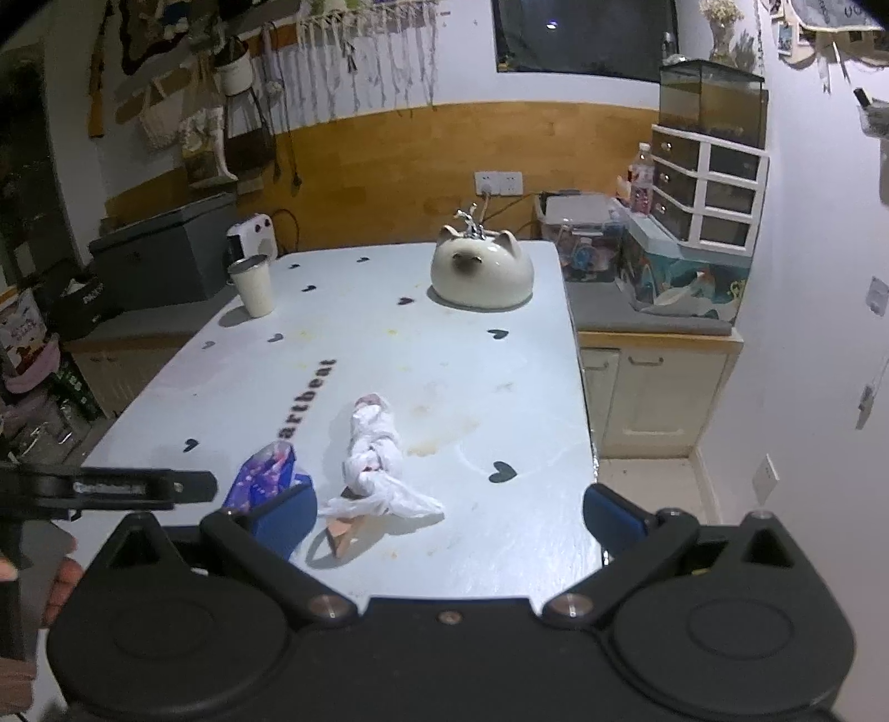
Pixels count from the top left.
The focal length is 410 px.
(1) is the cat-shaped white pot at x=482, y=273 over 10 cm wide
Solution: Yes
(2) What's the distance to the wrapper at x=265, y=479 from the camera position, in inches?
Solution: 13.5 in
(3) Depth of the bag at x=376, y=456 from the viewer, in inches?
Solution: 14.3 in
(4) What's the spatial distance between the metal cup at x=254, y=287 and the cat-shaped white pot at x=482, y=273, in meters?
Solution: 0.421 m
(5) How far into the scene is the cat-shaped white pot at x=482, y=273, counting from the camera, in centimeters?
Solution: 62.6 cm
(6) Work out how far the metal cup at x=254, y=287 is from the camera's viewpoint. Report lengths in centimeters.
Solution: 69.1 cm
